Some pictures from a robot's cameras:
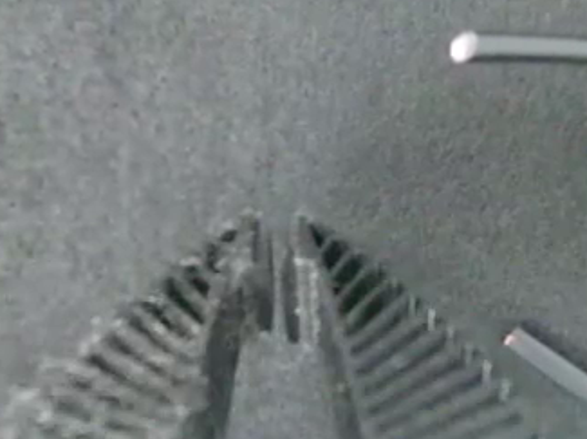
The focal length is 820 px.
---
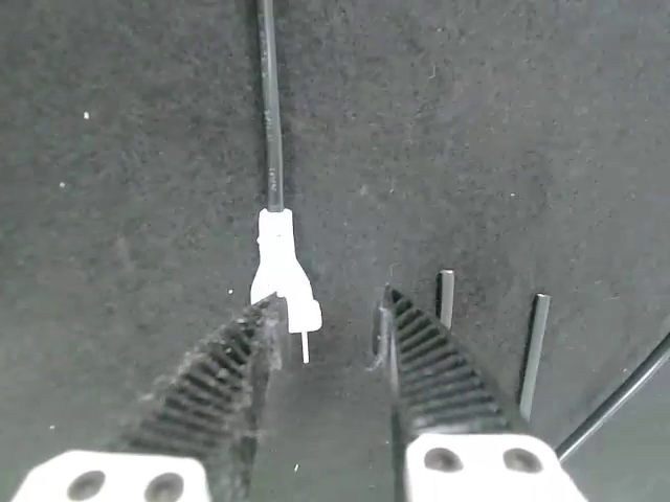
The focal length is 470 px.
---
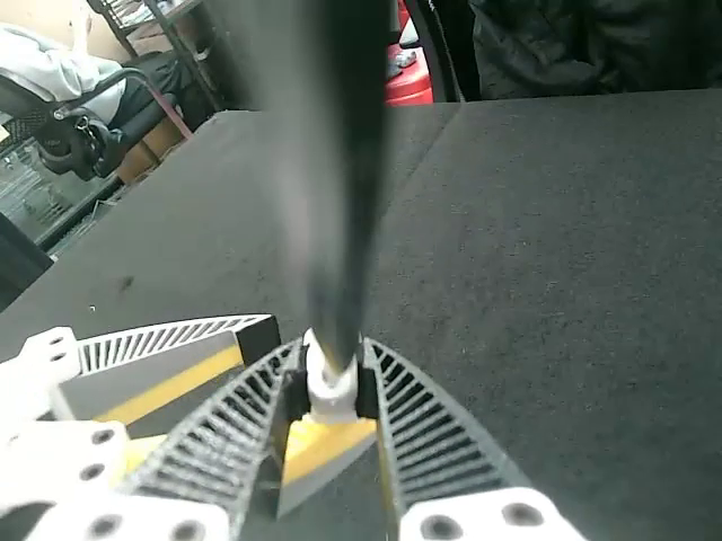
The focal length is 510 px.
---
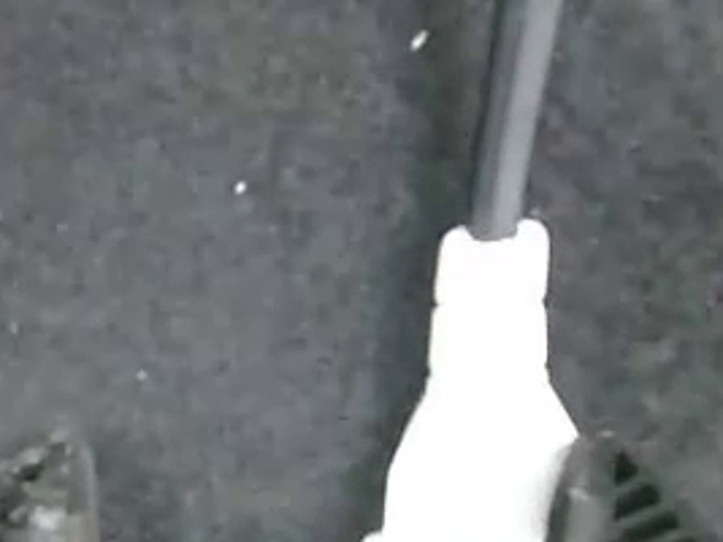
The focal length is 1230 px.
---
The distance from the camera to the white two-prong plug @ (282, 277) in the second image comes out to 16cm.
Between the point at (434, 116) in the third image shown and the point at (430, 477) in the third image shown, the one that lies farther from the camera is the point at (434, 116) in the third image shown.
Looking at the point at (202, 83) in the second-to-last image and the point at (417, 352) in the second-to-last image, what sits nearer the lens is the point at (417, 352) in the second-to-last image.
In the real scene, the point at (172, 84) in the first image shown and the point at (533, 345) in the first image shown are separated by 8cm, point to point.
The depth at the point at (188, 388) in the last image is 12cm.
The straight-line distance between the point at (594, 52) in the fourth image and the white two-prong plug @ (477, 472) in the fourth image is 4cm.
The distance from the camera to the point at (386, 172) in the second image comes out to 15cm.
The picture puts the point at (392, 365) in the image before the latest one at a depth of 11cm.
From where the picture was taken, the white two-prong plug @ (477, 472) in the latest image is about 13cm away.
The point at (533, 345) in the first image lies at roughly 15cm from the camera.
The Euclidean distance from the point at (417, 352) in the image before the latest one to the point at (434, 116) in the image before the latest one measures 25cm.
